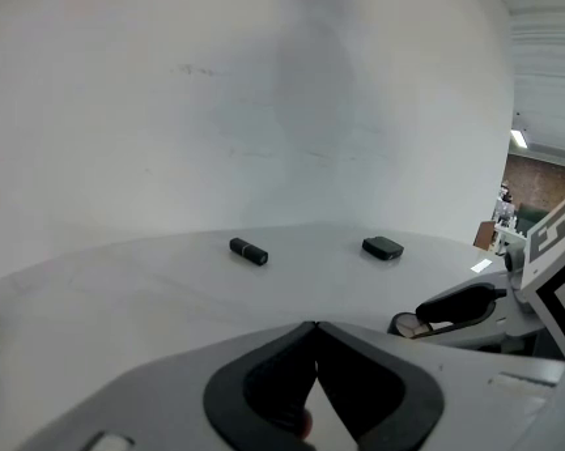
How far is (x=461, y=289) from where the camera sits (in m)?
0.150

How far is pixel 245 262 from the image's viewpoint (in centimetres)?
31.1

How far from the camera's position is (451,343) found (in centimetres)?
10.1

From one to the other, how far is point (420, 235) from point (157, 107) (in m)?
0.696

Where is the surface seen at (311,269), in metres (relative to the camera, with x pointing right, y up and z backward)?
(0.045, -0.070, -0.299)

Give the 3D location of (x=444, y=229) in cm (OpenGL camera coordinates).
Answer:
(76.1, -1.7, -74.7)

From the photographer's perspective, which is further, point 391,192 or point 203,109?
point 391,192

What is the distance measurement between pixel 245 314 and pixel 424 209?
74.8cm

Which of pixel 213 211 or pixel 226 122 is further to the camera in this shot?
pixel 213 211

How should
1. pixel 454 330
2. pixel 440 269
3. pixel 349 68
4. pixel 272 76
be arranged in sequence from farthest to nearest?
pixel 349 68
pixel 272 76
pixel 440 269
pixel 454 330

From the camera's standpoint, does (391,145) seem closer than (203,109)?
No

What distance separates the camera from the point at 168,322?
18.6 cm

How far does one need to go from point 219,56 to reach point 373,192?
49.9 centimetres

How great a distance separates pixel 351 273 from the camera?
292 millimetres

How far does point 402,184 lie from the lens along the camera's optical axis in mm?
557

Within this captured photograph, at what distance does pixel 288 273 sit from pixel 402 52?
2.213 feet

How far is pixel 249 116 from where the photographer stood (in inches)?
14.39

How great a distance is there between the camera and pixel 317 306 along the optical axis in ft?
0.735

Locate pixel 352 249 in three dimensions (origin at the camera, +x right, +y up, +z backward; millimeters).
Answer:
(141, -48, -379)

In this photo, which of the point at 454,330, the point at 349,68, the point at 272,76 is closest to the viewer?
the point at 454,330

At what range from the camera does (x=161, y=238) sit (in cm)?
36.7

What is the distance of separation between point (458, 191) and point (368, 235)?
2.243ft

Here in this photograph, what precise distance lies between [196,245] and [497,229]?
12.575 feet
